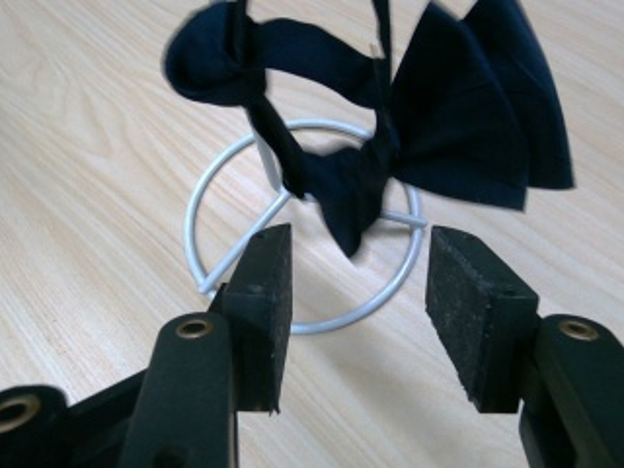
- How far off is the spot at <307, 256> from whoever took this picture (inches)?
- 9.3 in.
- What's the distance between the spot at <131, 73> and the spot at <242, 355> (inches)?
- 12.1 in.
- How much distance separates the camera from the spot at <178, 188> (inches)?
- 10.5 in.
- The spot at <615, 289> — depth (inches)?
- 8.2 in.
- camera to the spot at <131, 73> distance pls
Report lengths in inches.
- 12.5 in.
